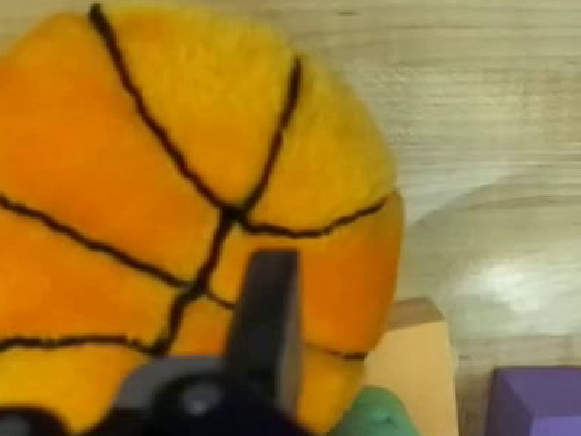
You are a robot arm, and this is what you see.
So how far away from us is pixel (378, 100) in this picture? roughly 36.8 centimetres
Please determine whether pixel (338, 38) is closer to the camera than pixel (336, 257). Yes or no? no
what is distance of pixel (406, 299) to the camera roughly 39.7 centimetres
